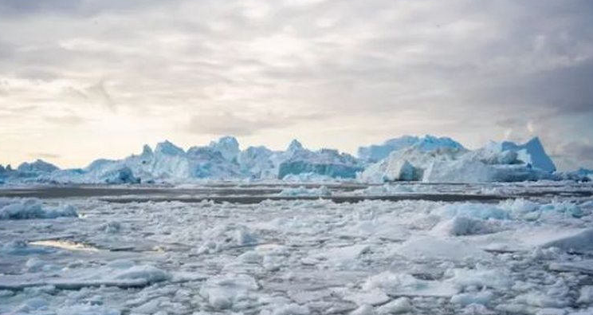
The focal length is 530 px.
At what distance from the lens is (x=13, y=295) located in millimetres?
5528

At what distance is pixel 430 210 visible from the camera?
16.6m

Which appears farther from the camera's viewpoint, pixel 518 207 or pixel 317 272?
pixel 518 207

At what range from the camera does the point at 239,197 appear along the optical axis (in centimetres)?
3138

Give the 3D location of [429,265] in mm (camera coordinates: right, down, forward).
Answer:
(1810, 1468, 7297)

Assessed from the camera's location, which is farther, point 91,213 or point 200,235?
point 91,213

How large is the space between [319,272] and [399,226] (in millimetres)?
5664

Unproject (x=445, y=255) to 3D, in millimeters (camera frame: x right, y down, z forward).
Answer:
(2192, 1447, 7891)

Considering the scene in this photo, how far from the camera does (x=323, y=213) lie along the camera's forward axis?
17.1 m

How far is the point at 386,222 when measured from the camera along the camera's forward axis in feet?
42.7

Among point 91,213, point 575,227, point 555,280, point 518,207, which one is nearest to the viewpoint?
point 555,280

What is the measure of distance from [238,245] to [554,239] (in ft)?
17.6

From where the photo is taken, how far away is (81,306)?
4528 millimetres

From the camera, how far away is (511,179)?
5743 cm

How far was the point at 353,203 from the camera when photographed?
72.3 ft

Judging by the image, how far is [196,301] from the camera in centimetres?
524

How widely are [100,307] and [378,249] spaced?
5161mm

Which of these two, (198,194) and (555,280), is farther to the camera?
(198,194)

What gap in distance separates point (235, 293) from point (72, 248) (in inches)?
202

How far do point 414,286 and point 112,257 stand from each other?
15.9 feet

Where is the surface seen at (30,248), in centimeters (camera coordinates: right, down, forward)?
(-446, 152, 896)

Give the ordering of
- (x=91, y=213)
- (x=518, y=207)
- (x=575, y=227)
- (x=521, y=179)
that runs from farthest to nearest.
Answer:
(x=521, y=179)
(x=91, y=213)
(x=518, y=207)
(x=575, y=227)

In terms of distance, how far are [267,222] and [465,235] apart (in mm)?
5196
